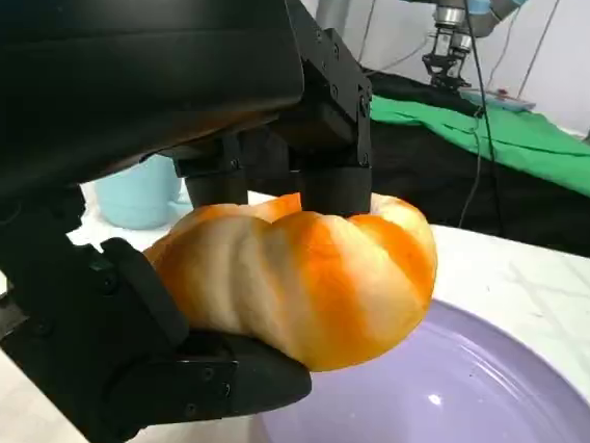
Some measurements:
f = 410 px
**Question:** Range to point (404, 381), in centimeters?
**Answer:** 25.7 cm

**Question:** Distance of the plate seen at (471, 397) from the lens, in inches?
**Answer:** 10.0 in

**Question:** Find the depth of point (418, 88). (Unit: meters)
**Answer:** 1.070 m

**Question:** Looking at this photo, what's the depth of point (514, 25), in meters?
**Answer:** 1.774 m

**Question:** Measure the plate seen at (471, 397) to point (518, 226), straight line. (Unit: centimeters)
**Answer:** 55.4 cm

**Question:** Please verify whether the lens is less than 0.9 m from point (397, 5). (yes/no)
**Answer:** No

